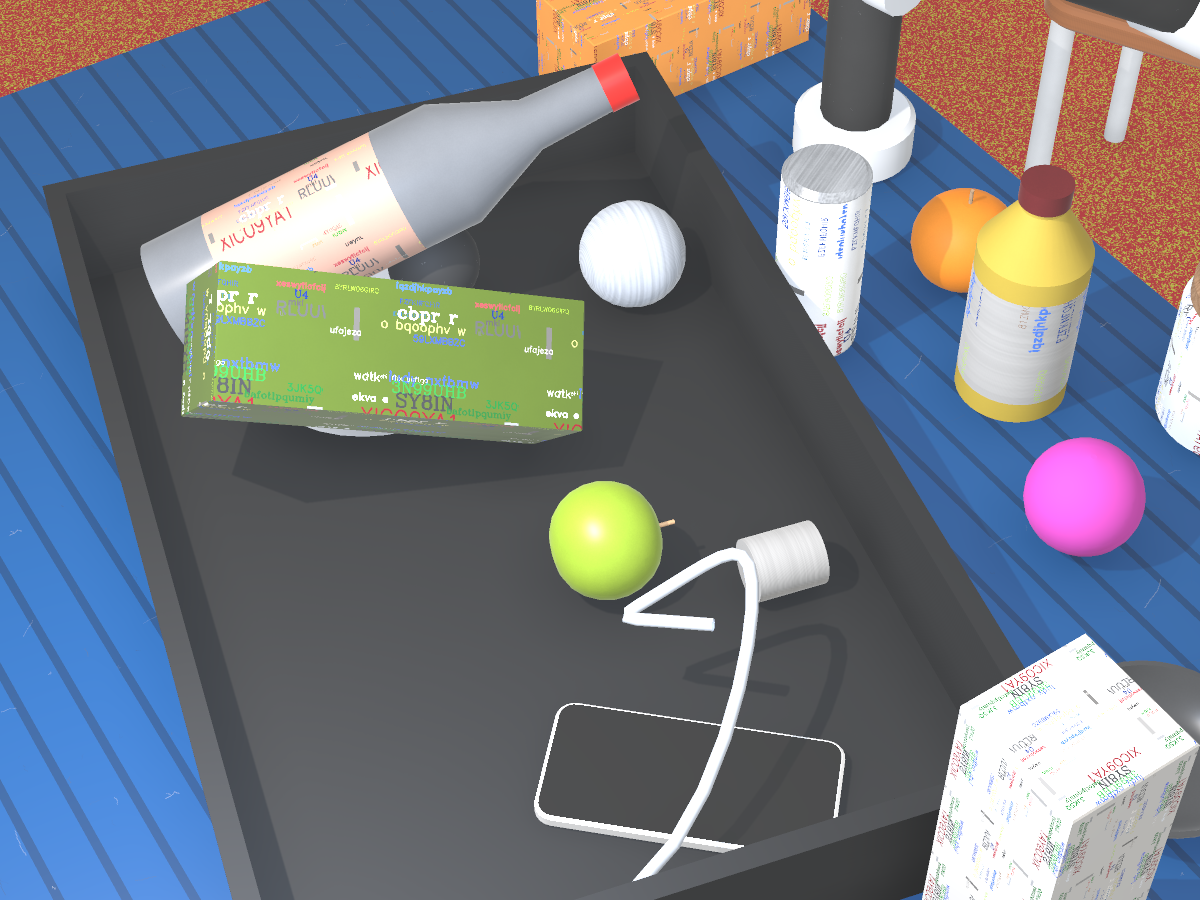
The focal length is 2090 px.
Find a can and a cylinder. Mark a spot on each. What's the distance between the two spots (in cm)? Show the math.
Can: at (825, 236), depth ≈ 121.5 cm
Cylinder: at (787, 559), depth ≈ 114.0 cm
Gap across the image ≈ 18.6 cm
Depth gap = 121.5 − 114.0 = 7.5 cm
Distance = √(gap across the image² + depth gap²) = √(18.6² + 7.5²) = 20.1 cm
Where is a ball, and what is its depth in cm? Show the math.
Position in the image: (1084, 497)
Edge pixels: (1030, 469), (1138, 524)
Size in pixels = √((1138 − 1030)² + (524 − 469)²) = 121 px
Real size ≈ 6.5 cm
Depth = focal length × real size ÷ size in pixels = 2090 × 6.5 ÷ 121 = 112.3 cm
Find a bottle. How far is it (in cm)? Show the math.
Position in the image: (1025, 302)
Edge pixels: (970, 281), (1083, 304)
Size in pixels = √((1083 − 970)² + (304 − 281)²) = 115 px
Real size ≈ 6.5 cm
Depth = focal length × real size ÷ size in pixels = 2090 × 6.5 ÷ 115 = 118.1 cm
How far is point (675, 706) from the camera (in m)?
1.114
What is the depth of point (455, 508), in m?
1.211
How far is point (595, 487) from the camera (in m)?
1.138
